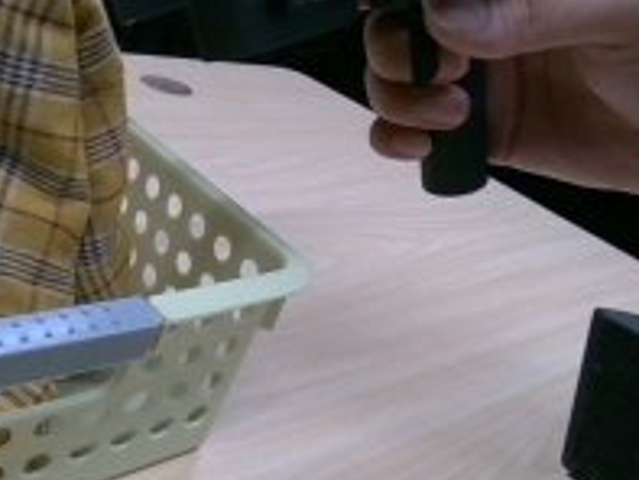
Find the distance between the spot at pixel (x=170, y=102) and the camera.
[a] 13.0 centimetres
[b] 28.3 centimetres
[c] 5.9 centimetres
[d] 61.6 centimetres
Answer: [d] 61.6 centimetres
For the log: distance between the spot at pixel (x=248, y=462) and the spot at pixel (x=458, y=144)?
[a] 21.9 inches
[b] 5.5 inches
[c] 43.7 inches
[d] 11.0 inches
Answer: [b] 5.5 inches
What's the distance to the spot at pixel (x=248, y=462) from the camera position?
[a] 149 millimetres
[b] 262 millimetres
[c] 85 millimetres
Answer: [b] 262 millimetres
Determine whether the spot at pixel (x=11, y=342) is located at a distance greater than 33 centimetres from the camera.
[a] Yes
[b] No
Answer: [b] No
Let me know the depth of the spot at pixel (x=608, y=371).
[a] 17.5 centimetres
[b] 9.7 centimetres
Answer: [b] 9.7 centimetres
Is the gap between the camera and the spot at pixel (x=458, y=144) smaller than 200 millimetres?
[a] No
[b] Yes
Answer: [a] No
